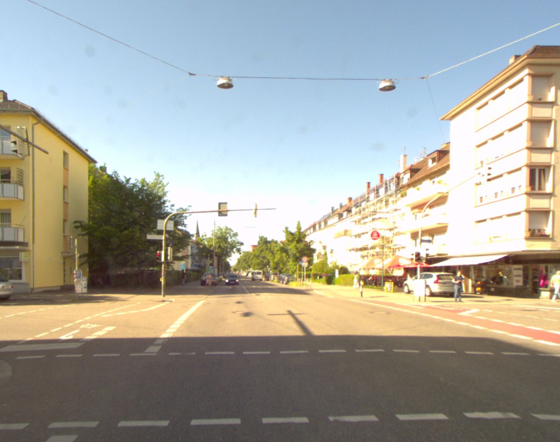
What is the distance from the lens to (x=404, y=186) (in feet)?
141

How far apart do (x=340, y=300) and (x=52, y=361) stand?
57.0 feet

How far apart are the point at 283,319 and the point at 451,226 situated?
26769 mm

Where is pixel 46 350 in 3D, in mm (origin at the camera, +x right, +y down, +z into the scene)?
(-5090, 2759, 6608)

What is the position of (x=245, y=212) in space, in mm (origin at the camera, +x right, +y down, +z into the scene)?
(-2313, -450, 21928)

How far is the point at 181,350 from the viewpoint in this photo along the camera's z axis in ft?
21.9

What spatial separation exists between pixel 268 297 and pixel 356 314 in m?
9.44

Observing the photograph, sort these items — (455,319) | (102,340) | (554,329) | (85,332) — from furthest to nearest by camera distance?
(455,319) > (554,329) > (85,332) > (102,340)

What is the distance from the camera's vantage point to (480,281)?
28.7m

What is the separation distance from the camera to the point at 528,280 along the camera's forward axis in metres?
25.2

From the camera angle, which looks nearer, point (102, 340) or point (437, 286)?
point (102, 340)

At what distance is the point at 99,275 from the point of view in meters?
33.5

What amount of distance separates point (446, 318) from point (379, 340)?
6151 millimetres

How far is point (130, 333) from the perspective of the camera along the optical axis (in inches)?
334

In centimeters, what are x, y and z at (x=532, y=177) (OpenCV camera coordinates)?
(1509, -242, 2394)

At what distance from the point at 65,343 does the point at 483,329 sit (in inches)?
462

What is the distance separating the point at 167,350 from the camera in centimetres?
674

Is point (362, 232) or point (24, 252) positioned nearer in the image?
point (24, 252)

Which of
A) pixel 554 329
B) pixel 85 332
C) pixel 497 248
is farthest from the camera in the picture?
pixel 497 248

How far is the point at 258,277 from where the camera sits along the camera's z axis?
2498 inches

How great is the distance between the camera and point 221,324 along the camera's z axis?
10.2m

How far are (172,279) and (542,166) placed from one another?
29829 mm

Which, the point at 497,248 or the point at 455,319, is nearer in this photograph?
the point at 455,319
